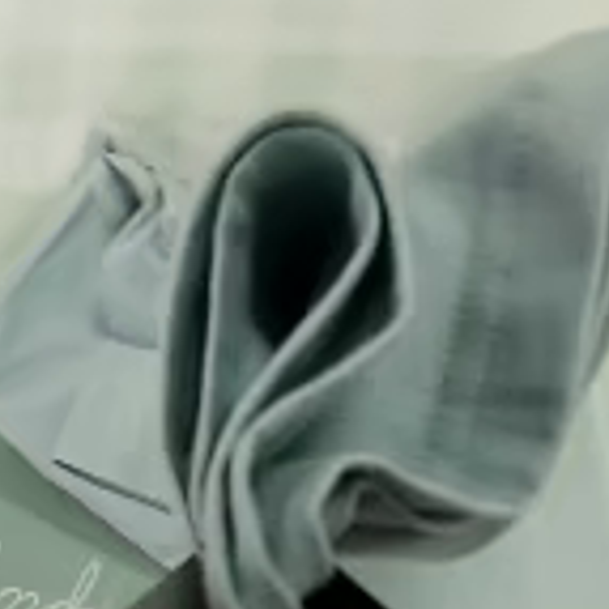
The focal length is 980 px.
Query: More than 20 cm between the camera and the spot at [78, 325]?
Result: Yes.
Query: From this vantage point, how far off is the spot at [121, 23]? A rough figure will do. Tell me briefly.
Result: From where the picture was taken, the spot at [121, 23] is about 53 cm away.
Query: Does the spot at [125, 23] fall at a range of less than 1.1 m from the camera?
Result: Yes.
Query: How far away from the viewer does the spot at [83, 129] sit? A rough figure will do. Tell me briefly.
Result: Seen from the camera, the spot at [83, 129] lies at a depth of 53 cm.
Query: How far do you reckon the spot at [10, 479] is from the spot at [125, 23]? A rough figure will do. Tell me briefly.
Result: As the crow flies, the spot at [10, 479] to the spot at [125, 23] is 25 cm.
